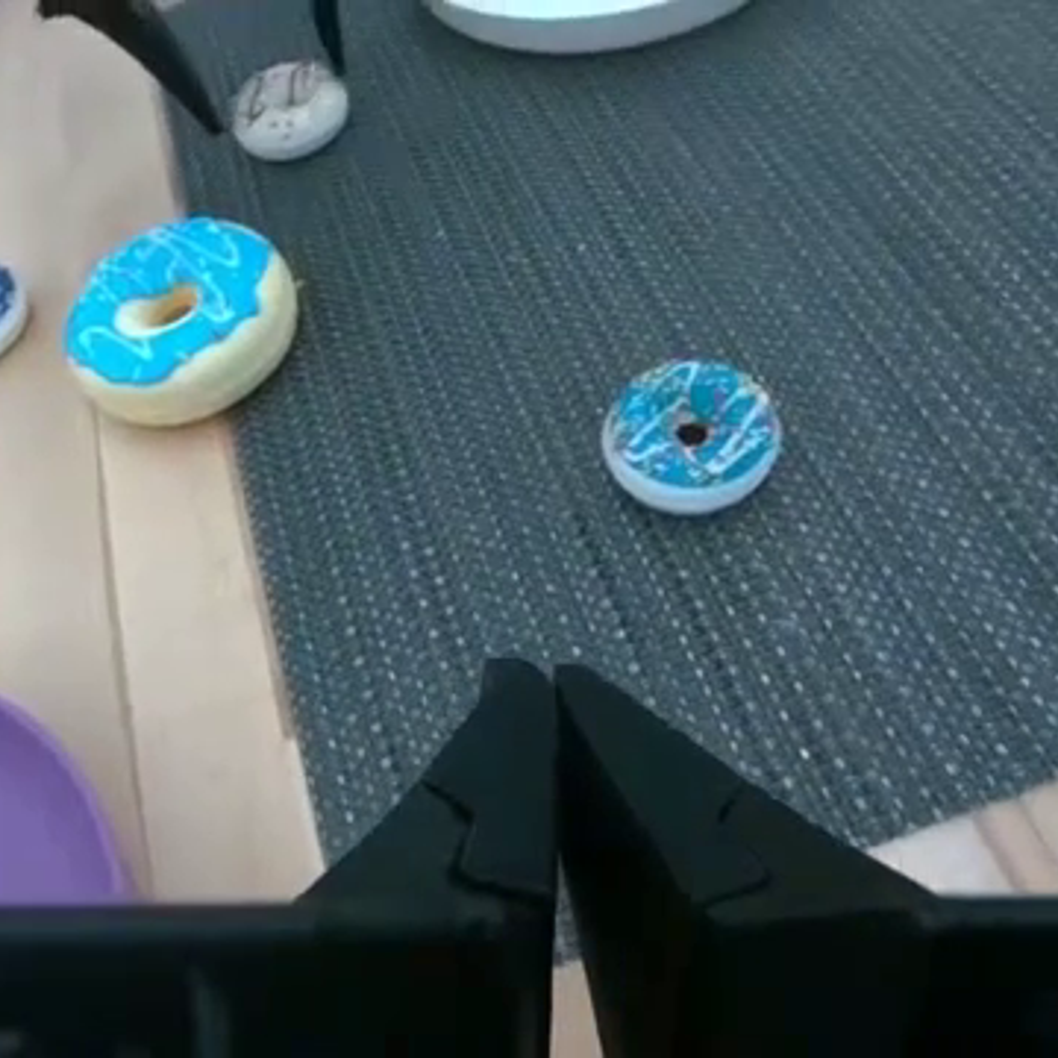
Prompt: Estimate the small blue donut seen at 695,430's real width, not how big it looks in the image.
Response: Approximately 4.8cm.

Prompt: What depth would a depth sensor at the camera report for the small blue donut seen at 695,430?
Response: Approximately 26.7cm.

